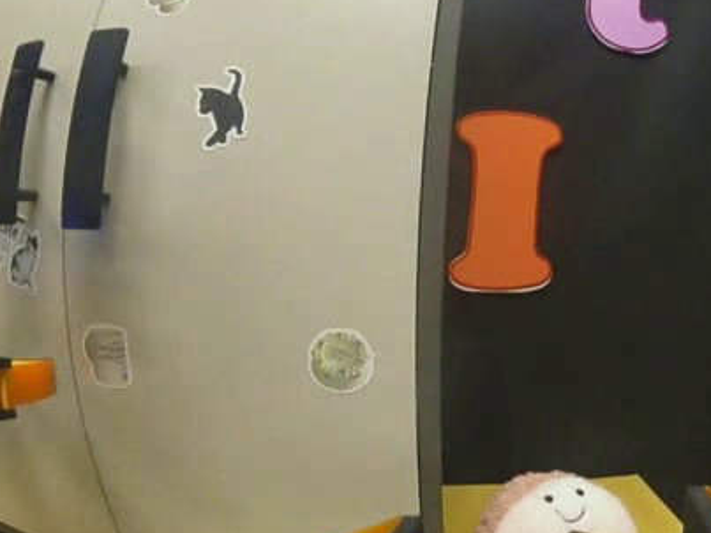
[INFO] farther item, pixel (463, 337) vs pixel (374, 463): pixel (463, 337)
[INFO] depth reading for pixel (574, 431): 33.3 in
[INFO] Distance (pixel (477, 517), pixel (463, 337)): 12.5 in
[INFO] range to pixel (478, 29): 32.8 in
[INFO] camera range to pixel (67, 285): 15.3 in
[INFO] lens-to-pixel (477, 517) distance: 30.1 in
